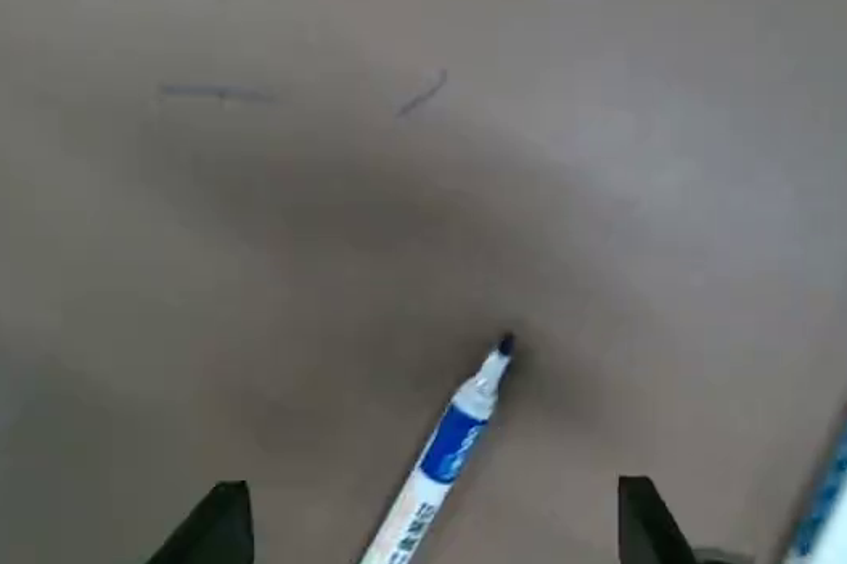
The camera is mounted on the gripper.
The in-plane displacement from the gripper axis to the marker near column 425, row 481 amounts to 1 cm left and 3 cm down.
